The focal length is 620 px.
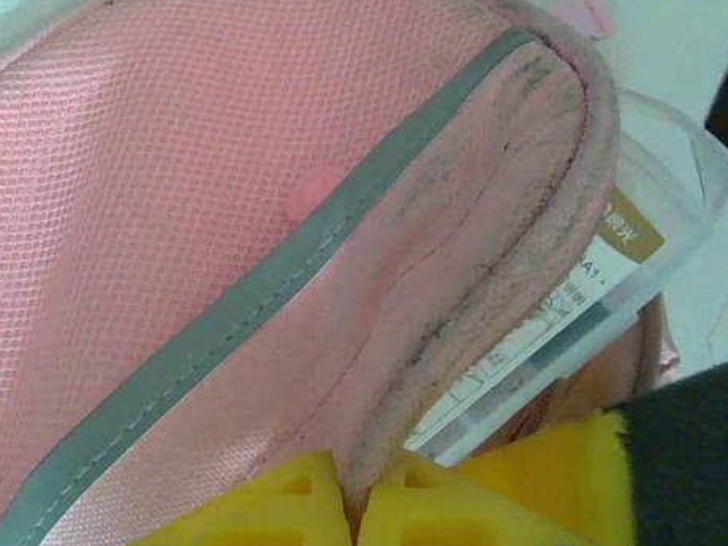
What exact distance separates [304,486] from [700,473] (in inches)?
1.95

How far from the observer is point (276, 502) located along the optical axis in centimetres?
7.6

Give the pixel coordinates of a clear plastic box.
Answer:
(613,291)

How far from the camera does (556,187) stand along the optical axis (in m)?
0.10

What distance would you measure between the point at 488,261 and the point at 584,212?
17mm

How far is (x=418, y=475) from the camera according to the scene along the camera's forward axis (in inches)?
3.26

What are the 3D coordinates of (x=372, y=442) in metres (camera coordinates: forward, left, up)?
(0.086, -0.001, -0.023)

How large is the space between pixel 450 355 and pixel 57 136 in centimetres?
11.1

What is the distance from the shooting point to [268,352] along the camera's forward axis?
5.12 inches

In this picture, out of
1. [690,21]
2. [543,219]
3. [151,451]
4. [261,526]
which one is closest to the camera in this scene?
[261,526]

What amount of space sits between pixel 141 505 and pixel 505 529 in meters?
0.08

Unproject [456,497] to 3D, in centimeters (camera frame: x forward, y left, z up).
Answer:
(7.6, -1.1, -2.7)

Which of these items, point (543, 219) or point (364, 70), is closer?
point (543, 219)

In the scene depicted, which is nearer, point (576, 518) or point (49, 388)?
point (576, 518)

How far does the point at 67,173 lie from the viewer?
0.14 metres

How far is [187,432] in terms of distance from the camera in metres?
0.13

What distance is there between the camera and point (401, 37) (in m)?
0.15

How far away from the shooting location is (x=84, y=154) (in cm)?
14.5
